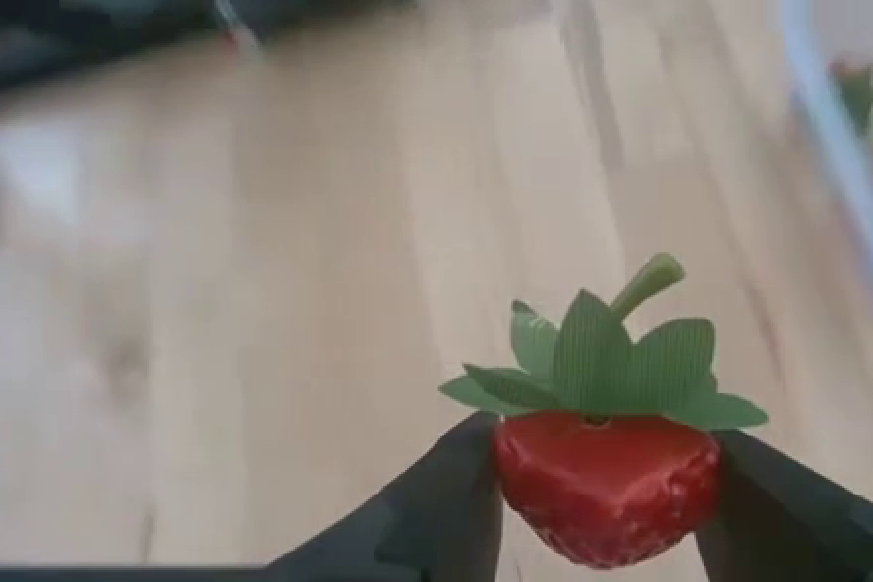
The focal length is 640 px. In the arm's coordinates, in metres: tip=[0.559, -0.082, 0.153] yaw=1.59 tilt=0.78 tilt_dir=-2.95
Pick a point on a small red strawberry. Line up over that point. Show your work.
Small red strawberry: pixel (606, 482)
Going straight down, the gripper lands at: (590, 457)
Error right in the picture: about 0.003 m
Error up in the picture: about -0.008 m
Picture right, in the arm's axes = (cos(yaw), sin(yaw)) = (cos(1.59), sin(1.59)) = (-0.019, 1.000)
Picture up, in the arm's axes = (-sin(yaw), cos(yaw)) = (-1.000, -0.019)
Move = error right * picture right + error up * picture up = 0.003 * (-0.019, 1.000) + (-0.008) * (-1.000, -0.019) = (0.008, 0.003) m
Goal = tip + move = (0.559, -0.082) + (0.008, 0.003) = (0.567, -0.079) m
Length of the move = sqrt(0.008^2 + 0.003^2) = 0.009 m
Lined up before moving (within 0.02 m)? 0.009 < 0.02, so yes
